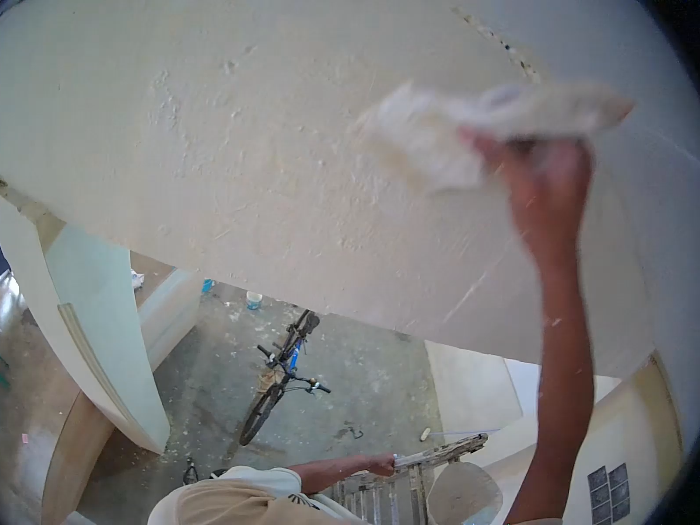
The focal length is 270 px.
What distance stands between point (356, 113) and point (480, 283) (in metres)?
0.28

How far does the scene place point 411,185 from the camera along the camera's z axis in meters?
0.25

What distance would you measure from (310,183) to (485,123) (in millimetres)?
172

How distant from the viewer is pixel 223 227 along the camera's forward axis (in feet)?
0.89

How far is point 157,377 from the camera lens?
183.8 centimetres

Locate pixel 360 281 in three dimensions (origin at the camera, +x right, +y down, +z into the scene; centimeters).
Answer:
(1.3, 2.4, 33.2)

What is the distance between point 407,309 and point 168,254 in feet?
1.08

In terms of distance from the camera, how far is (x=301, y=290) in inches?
13.13

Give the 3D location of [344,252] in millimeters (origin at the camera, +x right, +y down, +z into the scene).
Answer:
(-6, -12, 303)

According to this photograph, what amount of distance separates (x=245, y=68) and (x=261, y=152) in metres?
0.09

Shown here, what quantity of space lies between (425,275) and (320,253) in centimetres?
13.7

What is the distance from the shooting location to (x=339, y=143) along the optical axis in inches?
9.07

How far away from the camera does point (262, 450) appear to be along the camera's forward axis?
5.875ft

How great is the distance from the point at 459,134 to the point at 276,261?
0.24 m

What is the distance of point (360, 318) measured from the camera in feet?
1.21

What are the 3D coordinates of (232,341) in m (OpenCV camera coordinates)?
(-1.203, 0.826, 2.516)

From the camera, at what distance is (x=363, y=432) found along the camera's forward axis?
8.093 ft

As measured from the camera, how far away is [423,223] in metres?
0.29
